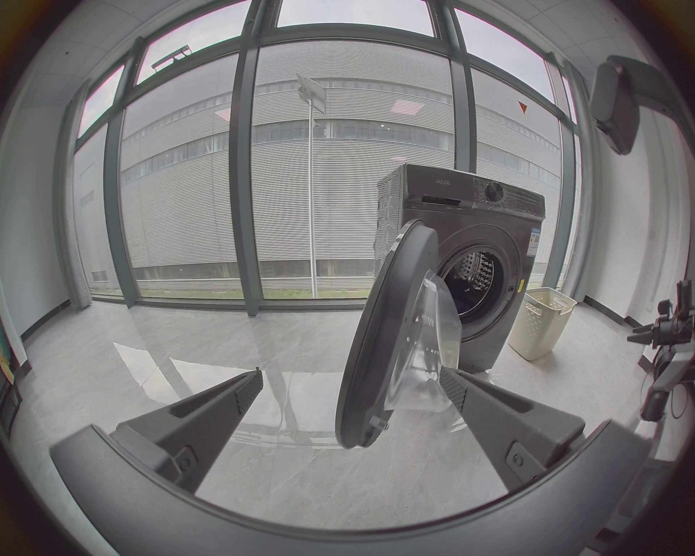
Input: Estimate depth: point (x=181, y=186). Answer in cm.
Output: 100.0 centimeters
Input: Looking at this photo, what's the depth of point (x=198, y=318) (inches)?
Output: 46.5 inches
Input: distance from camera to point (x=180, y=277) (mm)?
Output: 1257 millimeters
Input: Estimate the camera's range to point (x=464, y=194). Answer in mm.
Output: 453 millimeters
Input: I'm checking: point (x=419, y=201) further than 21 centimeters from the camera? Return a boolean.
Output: True
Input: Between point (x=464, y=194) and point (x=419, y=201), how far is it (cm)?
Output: 14.0 centimeters
